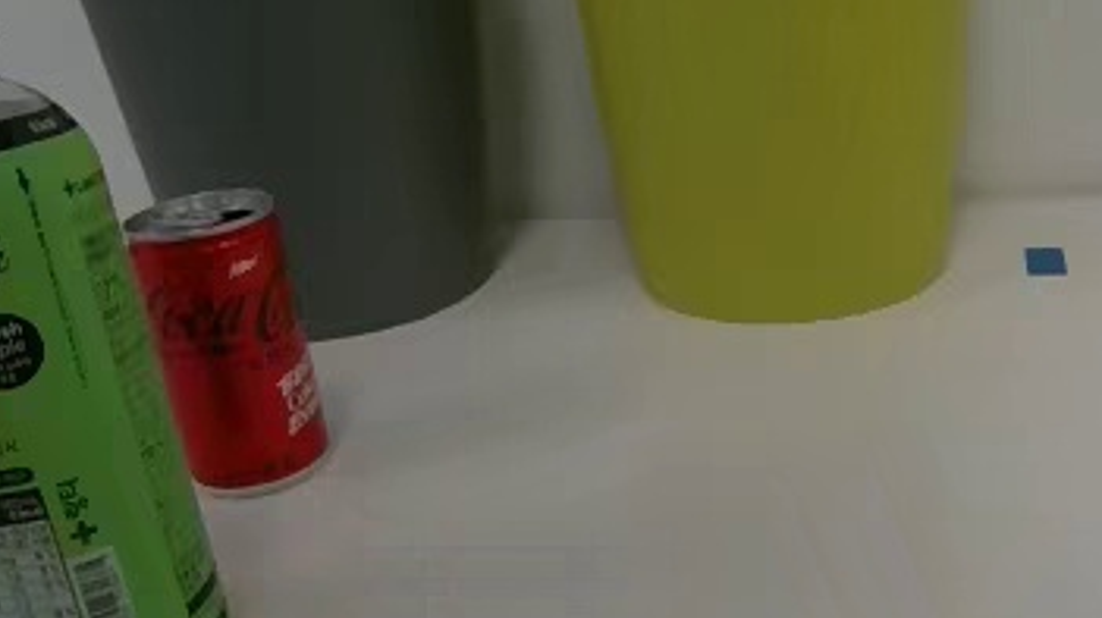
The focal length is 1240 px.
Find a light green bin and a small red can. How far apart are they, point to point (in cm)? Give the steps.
Light green bin: pixel (786, 45), depth ≈ 50.7 cm
Small red can: pixel (227, 346), depth ≈ 43.2 cm
Gap across the image ≈ 23.5 cm
Depth gap = 50.7 - 43.2 = 7.5 cm
Distance = √(gap across the image² + depth gap²) = √(23.5² + 7.5²) = 24.7 cm
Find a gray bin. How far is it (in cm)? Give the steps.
Pixel: (287, 70)
Opposite edges: (119, 106), (479, 70)
Apparent size = √((479 - 119)² + (106 - 70)²) = 362 px
Actual size ≈ 16.7 cm
Distance = focal length · actual size / apparent size = 1240 · 16.7 / 362 = 57.2 cm
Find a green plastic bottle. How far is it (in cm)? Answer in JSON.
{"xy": [48, 453], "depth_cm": 30.8}
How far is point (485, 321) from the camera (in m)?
0.603
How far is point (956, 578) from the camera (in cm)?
37.5
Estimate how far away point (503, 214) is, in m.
0.753
